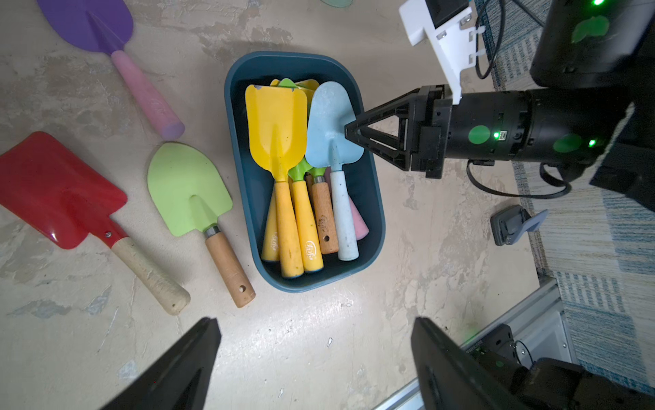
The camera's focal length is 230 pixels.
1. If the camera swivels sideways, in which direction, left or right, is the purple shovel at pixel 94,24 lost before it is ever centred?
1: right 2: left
1: right
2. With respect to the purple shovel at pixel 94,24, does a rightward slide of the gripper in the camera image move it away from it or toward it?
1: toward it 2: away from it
2: away from it
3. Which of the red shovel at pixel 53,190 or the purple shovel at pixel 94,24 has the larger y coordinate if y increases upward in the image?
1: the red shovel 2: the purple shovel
2: the purple shovel
